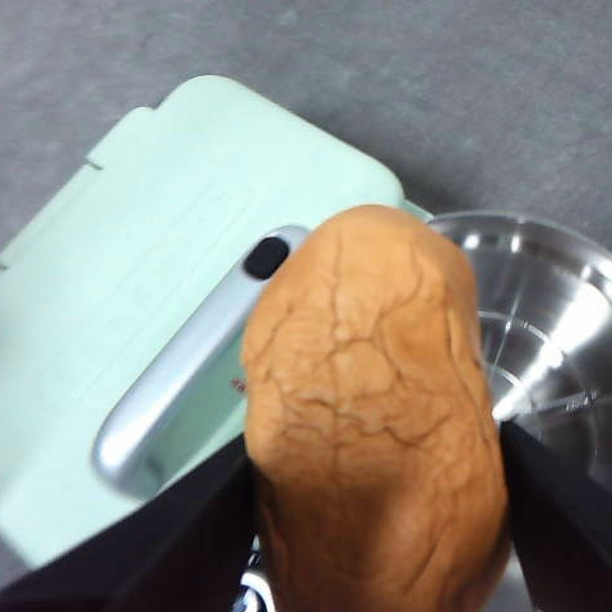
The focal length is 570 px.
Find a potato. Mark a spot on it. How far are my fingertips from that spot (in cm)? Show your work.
Where the fingertips would meet: pixel (385, 442), depth ~ 12.3 cm
Potato: pixel (372, 416), depth ~ 10.2 cm
Ahead = object depth - fingertip depth = 10.2 - 12.3 = -2.1 cm
Right of the fingertips ~ -0.2 cm
Down from the fingertips ~ -1.0 cm
Distance = sqrt(ahead**2 + right**2 + down**2) = sqrt((-2.1)**2 + (-0.2)**2 + (-1.0)**2) = 2.3 cm
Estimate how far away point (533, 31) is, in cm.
44.5
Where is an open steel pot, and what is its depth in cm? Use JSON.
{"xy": [594, 365], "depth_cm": 24.6}
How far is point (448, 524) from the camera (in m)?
0.099
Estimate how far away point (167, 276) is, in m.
0.298
